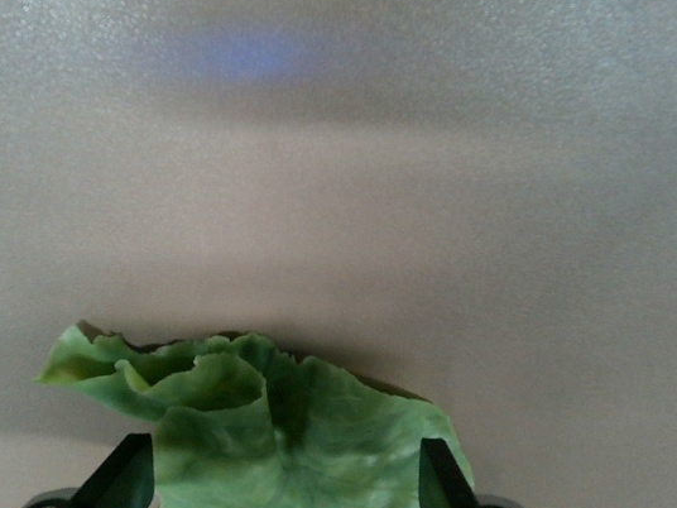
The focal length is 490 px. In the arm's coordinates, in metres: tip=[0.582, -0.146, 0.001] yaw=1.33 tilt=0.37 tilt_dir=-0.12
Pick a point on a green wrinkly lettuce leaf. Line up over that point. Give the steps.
Green wrinkly lettuce leaf: at (286, 460)
Spot straight below the gripper: (286, 464)
Error right in the image: about 0.001 m
Error up in the image: about 0.009 m
Image right, in the arm's axes = (cos(yaw), sin(yaw)) = (cos(1.33), sin(1.33)) = (0.238, 0.971)
Image up, in the arm's axes = (-sin(yaw), cos(yaw)) = (-0.971, 0.238)
Move = error right * image right + error up * image up = 0.001 * (0.238, 0.971) + 0.009 * (-0.971, 0.238) = (-0.009, 0.003) m
Target = tip + move = (0.582, -0.146) + (-0.009, 0.003) = (0.573, -0.143) m
Distance to move = sqrt((-0.009)^2 + 0.003^2) = 0.009 m
Lined up before moving (within 0.02 m)? 0.009 < 0.02, so yes
